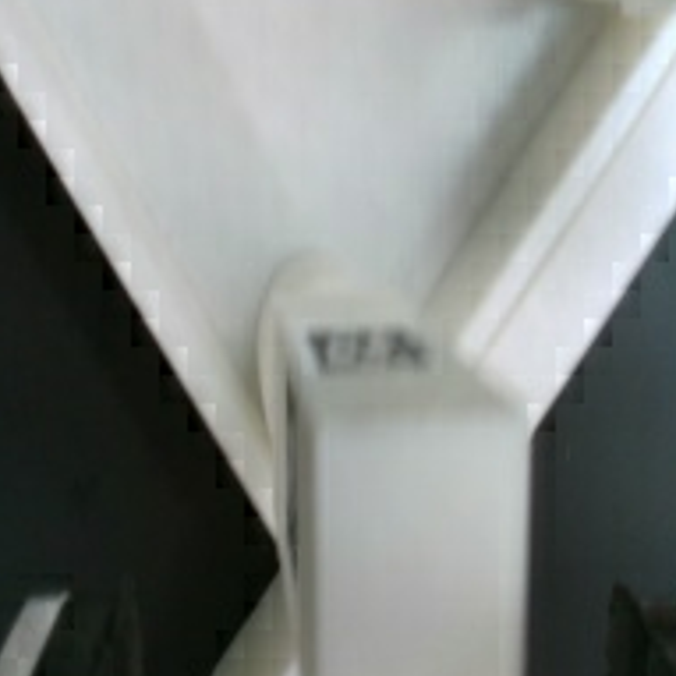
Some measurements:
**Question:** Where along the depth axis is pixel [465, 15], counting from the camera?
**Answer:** About 0.165 meters.

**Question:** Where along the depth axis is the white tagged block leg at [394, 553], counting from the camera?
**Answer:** About 0.073 meters.

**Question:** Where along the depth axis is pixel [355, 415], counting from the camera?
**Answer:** About 0.071 meters.

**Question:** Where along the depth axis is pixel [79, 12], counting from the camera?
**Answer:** About 0.141 meters.

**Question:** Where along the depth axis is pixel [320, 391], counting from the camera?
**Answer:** About 0.081 meters.

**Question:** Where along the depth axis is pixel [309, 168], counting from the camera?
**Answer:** About 0.160 meters.

